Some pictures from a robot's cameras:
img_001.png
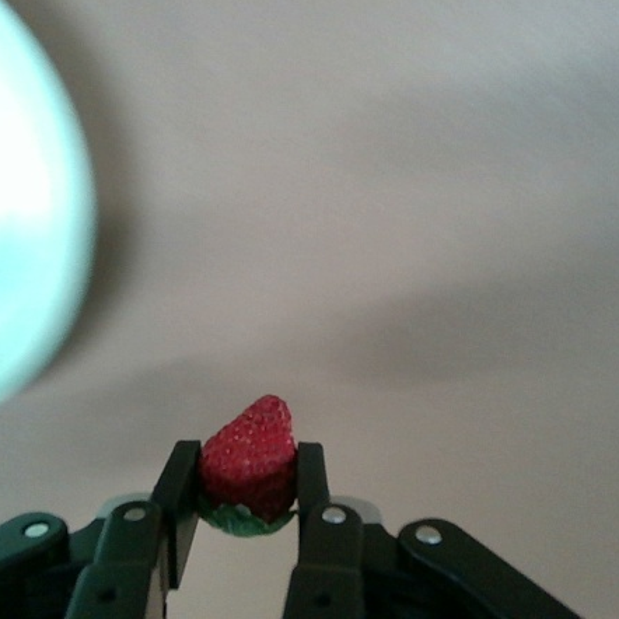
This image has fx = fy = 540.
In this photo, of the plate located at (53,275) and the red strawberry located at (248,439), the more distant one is the plate.
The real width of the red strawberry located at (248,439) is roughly 26 mm.
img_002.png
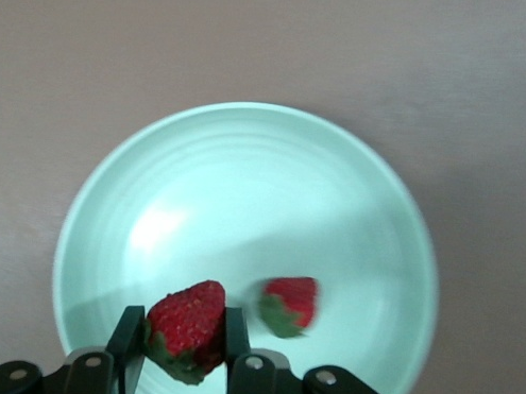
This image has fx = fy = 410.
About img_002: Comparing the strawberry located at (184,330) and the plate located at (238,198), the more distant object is the plate.
